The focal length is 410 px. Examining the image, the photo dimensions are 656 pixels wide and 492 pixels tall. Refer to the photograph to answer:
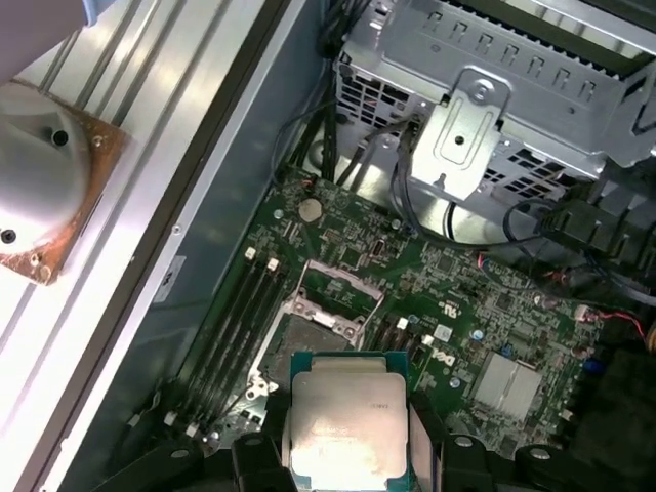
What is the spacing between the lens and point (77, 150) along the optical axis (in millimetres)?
348

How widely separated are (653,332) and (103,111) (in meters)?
0.495

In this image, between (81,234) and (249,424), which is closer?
(249,424)

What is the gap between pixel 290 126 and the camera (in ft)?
1.089

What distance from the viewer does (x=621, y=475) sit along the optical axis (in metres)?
0.266

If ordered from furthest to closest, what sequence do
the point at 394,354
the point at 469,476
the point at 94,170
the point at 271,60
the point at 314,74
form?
the point at 94,170 → the point at 314,74 → the point at 271,60 → the point at 394,354 → the point at 469,476

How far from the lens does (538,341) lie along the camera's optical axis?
1.108 ft

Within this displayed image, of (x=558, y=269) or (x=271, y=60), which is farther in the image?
(x=558, y=269)

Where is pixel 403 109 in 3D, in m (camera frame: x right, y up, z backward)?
(0.058, 0.105, -0.303)

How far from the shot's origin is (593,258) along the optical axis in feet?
0.923

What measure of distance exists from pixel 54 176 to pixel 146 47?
152mm

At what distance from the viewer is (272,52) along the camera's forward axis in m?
0.204

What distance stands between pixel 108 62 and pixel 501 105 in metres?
0.354

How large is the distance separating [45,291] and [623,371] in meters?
0.484

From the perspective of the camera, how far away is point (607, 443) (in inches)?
11.22

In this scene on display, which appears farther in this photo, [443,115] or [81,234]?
[81,234]

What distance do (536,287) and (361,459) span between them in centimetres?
25.7

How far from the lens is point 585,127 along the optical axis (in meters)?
0.268

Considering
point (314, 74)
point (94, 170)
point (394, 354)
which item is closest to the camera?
point (394, 354)

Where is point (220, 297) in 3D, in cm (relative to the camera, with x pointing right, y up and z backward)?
(-8.8, -4.0, -34.3)

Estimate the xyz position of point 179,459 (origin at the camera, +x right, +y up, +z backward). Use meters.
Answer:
(-0.036, -0.052, -0.101)

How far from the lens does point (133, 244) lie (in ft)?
1.214

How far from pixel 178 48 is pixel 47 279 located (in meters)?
0.244
